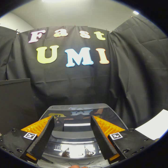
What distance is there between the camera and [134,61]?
2.546ft

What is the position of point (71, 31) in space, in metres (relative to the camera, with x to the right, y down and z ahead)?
(-0.163, -1.009, 0.957)

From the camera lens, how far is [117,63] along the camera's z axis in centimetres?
97.7

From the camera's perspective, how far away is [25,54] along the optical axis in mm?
736

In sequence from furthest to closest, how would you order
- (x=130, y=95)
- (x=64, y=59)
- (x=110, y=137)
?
1. (x=64, y=59)
2. (x=130, y=95)
3. (x=110, y=137)

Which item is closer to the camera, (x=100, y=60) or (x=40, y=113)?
(x=40, y=113)

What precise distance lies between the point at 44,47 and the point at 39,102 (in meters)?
0.872

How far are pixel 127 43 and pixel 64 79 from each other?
3.523 feet

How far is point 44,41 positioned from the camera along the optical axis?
0.865 meters

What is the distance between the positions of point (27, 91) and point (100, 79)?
0.851 m

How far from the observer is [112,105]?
1.055 meters

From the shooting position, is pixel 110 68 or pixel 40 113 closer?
pixel 40 113

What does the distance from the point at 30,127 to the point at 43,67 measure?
94.0 centimetres

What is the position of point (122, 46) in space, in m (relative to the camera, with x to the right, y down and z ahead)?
(0.611, -0.649, 0.915)

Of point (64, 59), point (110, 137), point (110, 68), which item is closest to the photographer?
point (110, 137)

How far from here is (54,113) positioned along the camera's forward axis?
0.356m

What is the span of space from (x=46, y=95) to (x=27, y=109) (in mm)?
575

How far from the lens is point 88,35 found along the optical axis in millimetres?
1010

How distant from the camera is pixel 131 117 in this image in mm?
717

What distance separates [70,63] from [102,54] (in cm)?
49.9

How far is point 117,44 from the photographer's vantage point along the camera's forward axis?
1005mm

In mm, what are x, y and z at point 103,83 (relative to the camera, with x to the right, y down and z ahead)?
(266, -3, 991)

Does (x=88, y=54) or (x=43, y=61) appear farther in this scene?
(x=88, y=54)
